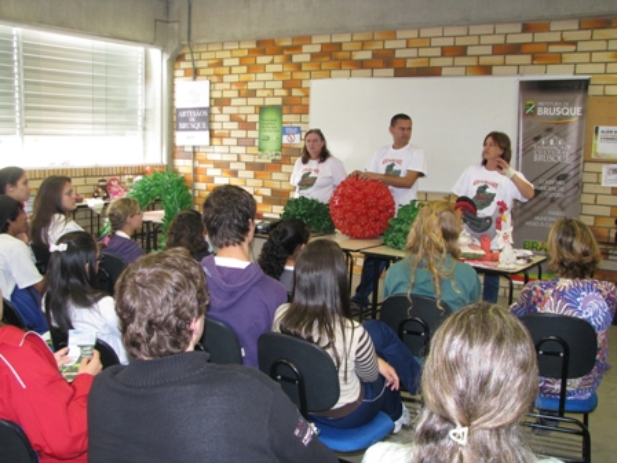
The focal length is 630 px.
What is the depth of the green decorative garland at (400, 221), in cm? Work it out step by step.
Endpoints: (413, 199), (392, 248)
True size ~ 35.6 cm
Size in pixels = sqrt((413 - 392)**2 + (248 - 199)**2) = 53 px
Depth = focal length * true size / size in pixels = 630 * 35.6 / 53 = 423.2 cm
